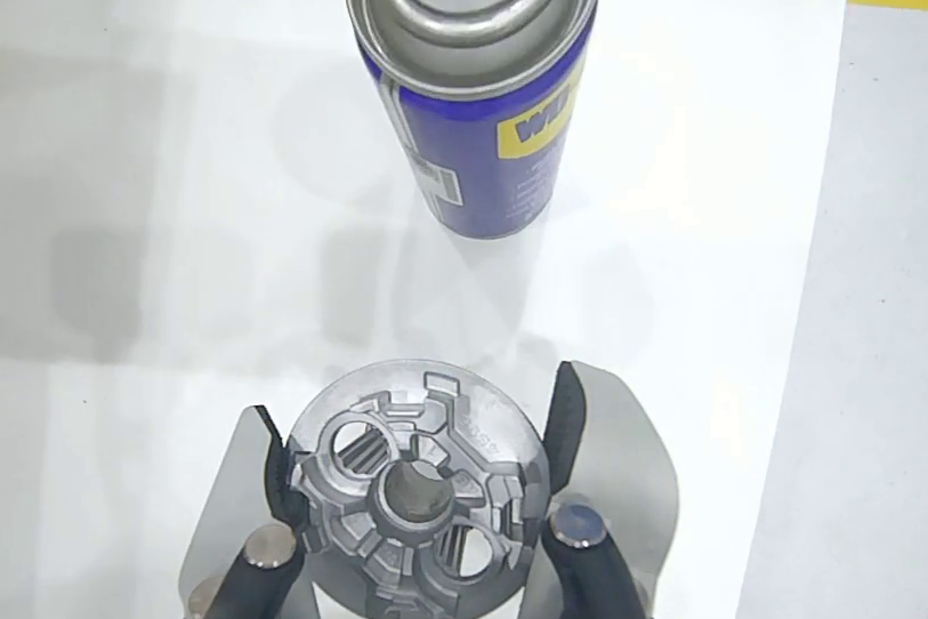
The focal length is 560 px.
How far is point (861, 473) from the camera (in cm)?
67.2
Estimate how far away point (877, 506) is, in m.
0.670
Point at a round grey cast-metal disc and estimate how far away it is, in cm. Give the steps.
Pixel: (442, 439)
Edges: (311, 519), (547, 463)
Size in pixels = √((547 − 311)² + (519 − 463)²) = 243 px
Actual size ≈ 4.6 cm
Depth = focal length × actual size / size in pixels = 560 × 4.6 / 243 = 10.6 cm
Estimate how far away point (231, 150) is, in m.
0.201
